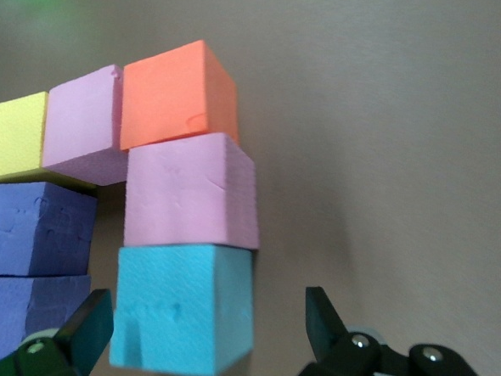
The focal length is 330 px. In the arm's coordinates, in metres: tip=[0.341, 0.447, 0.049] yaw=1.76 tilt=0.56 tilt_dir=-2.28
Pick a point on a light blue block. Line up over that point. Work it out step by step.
Light blue block: pixel (182, 313)
Spot straight below the gripper: (209, 293)
Error right in the picture ≈ -0.010 m
Error up in the picture ≈ -0.009 m
Picture right, in the arm's axes = (cos(yaw), sin(yaw)) = (cos(1.76), sin(1.76)) = (-0.188, 0.982)
Picture up, in the arm's axes = (-sin(yaw), cos(yaw)) = (-0.982, -0.188)
Move = error right × picture right + error up × picture up = -0.010 × (-0.188, 0.982) + (-0.009) × (-0.982, -0.188) = (0.011, -0.008) m
Target = tip + move = (0.341, 0.447) + (0.011, -0.008) = (0.352, 0.439) m
Distance to move = √(0.011² + (-0.008)²) = 0.014 m
Already lined up (within 0.02 m)? 0.014 < 0.02, so yes
